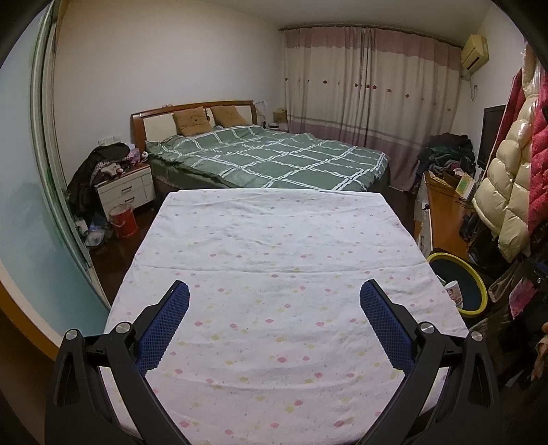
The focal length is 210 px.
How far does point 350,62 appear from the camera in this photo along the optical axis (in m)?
2.267

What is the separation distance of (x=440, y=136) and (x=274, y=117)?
2.741 metres

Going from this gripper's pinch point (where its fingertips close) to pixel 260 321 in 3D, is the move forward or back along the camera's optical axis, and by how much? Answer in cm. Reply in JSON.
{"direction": "forward", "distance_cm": 13.4}

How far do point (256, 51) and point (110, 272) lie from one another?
136.79 inches

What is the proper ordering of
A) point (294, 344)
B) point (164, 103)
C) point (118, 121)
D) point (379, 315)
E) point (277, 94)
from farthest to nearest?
1. point (277, 94)
2. point (164, 103)
3. point (118, 121)
4. point (294, 344)
5. point (379, 315)

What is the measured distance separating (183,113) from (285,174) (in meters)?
1.644

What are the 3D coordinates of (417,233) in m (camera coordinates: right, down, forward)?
(1.083, 0.063, 1.301)

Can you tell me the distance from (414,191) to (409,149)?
1.944ft

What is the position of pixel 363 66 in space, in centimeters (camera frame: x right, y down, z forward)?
(133.2, -232.1, 219.4)

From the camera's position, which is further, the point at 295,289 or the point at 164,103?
the point at 164,103

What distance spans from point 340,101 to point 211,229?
10.347 ft

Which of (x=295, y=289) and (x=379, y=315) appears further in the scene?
(x=295, y=289)

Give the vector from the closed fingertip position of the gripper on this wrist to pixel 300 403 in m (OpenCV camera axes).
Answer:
(0.032, 0.161, 0.039)

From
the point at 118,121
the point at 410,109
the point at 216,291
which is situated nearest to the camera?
the point at 216,291

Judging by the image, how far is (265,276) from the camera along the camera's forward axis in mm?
338

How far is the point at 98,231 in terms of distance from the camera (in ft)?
4.599

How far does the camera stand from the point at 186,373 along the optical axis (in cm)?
19.0

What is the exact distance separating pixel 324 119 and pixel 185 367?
135.18 inches

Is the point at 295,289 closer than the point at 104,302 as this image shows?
Yes

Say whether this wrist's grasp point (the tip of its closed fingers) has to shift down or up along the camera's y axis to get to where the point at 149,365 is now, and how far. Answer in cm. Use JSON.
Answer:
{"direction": "down", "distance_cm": 2.0}

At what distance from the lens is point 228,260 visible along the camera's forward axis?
0.365m

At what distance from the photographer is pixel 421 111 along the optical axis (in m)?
2.027

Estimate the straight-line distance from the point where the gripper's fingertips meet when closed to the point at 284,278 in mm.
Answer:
212

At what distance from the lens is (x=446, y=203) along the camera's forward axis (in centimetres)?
108.9

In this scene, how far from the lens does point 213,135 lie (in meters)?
2.103

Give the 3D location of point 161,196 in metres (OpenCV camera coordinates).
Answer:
(-1.051, -0.276, 1.803)

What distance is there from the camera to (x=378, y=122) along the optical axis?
2.492 metres
